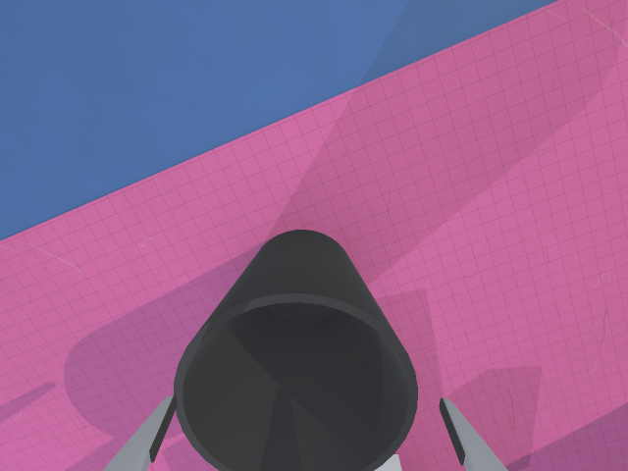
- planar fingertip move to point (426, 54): 5.4 centimeters right and 10.2 centimeters up
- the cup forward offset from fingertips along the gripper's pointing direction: 6.6 centimeters
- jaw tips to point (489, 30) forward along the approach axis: 10.8 centimeters
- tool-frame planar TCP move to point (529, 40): 10.0 centimeters right and 10.7 centimeters up
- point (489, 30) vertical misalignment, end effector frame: 11.1 centimeters up
